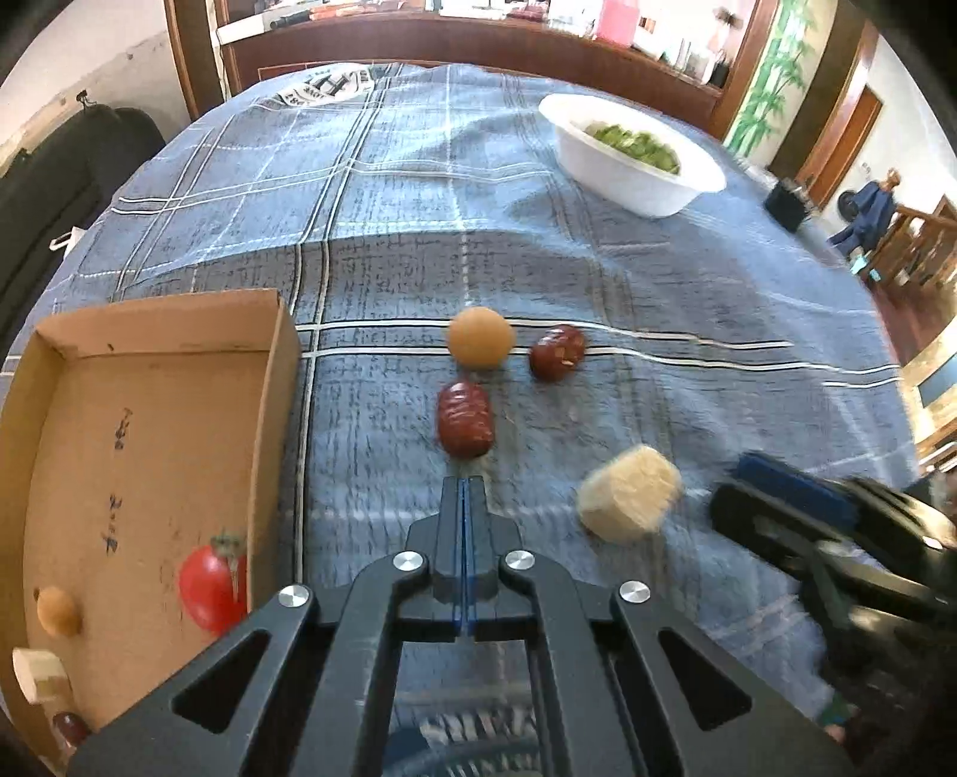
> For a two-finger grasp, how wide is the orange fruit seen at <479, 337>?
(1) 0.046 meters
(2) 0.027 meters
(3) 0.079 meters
2
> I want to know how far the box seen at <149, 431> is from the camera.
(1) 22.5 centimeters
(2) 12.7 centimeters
2
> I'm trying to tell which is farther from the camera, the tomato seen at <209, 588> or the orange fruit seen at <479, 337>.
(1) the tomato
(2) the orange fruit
2
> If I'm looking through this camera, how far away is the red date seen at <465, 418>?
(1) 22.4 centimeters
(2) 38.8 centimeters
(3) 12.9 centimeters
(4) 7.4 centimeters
3
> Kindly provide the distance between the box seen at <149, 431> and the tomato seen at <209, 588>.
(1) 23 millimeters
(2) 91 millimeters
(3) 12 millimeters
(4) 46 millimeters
2
